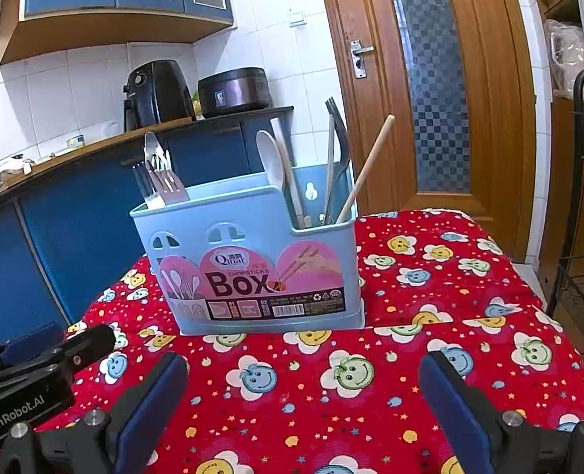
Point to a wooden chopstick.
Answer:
(366,167)

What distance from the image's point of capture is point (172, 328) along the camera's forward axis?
0.31 meters

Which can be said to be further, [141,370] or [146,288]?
[146,288]

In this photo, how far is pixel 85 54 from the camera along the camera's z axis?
2.871 ft

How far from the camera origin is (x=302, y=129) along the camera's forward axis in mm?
1404

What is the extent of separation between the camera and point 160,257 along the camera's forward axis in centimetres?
24.9

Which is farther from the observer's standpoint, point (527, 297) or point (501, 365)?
point (527, 297)

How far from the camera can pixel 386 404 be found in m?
0.17

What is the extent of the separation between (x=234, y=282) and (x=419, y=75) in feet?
4.08

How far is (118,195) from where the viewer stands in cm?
68.6

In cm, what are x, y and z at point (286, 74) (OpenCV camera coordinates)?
(-2.9, -77.1, 130.9)

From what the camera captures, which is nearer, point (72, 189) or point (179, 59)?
point (72, 189)

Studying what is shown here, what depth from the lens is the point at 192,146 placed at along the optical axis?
2.895 ft

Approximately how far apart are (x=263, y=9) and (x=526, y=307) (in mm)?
1573

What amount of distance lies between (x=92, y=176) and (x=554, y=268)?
148.0cm

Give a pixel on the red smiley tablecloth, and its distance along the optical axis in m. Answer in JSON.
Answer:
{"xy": [351, 422], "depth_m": 0.161}

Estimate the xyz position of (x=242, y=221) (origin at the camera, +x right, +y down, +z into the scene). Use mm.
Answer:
(-35, -12, 219)

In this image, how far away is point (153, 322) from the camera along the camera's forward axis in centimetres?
32.3

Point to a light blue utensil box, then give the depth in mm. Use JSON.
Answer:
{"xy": [250, 263], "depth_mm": 231}

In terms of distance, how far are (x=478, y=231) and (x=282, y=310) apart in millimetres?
288

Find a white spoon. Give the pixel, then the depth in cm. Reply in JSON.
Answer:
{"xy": [270, 162], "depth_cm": 25.5}
